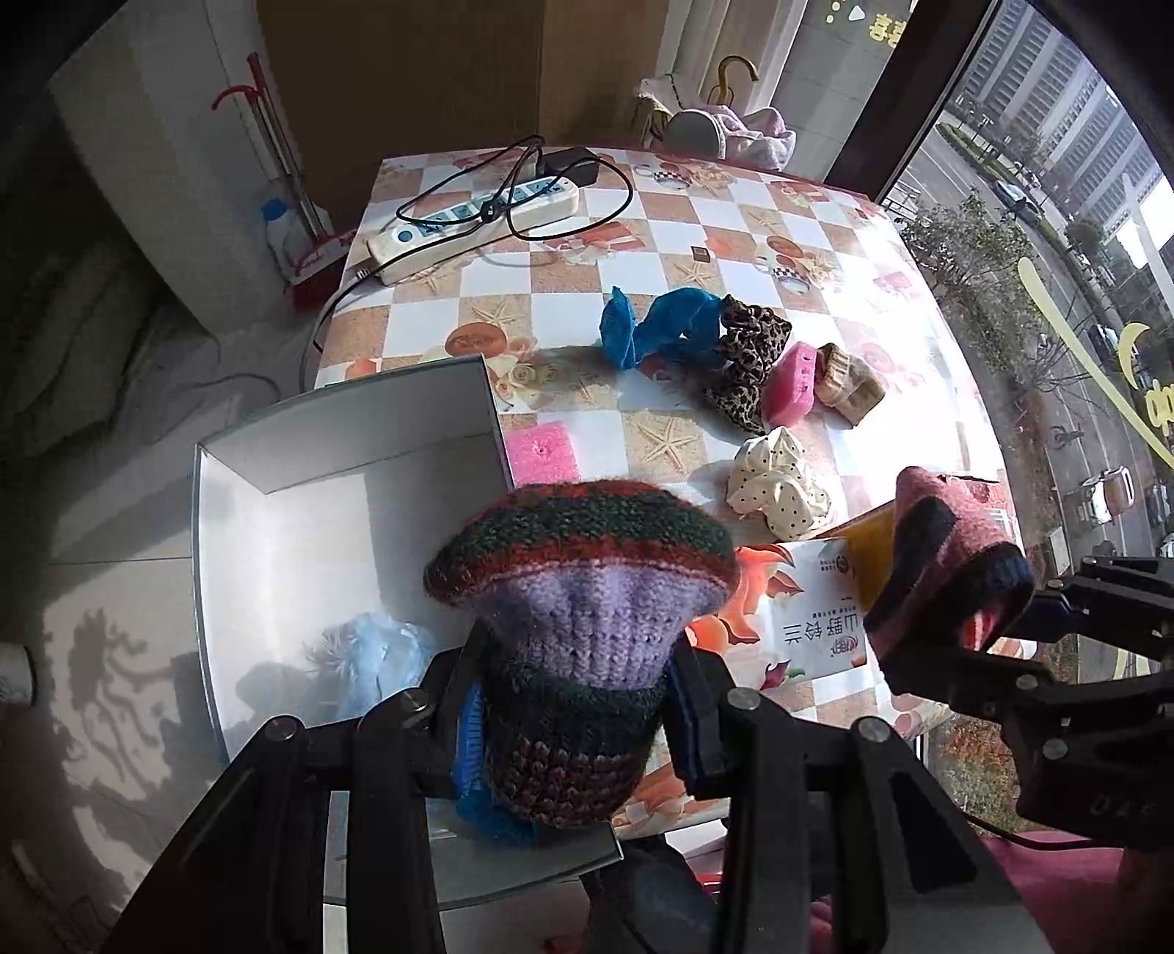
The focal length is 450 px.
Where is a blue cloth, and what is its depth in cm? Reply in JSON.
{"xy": [682, 329], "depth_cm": 32.7}
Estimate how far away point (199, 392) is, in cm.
89.9
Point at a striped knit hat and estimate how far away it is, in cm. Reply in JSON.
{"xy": [585, 581], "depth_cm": 7.5}
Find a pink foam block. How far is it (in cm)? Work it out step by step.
Position in the image: (540, 452)
Edge pixels: (510, 465), (572, 448)
Apparent span = √((572 - 510)² + (465 - 448)²) = 64 px
Actual span ≈ 4.5 cm
Depth = focal length · actual span / apparent span = 450 · 4.5 / 64 = 31.6 cm
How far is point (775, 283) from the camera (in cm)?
41.8
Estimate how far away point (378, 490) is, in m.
0.312
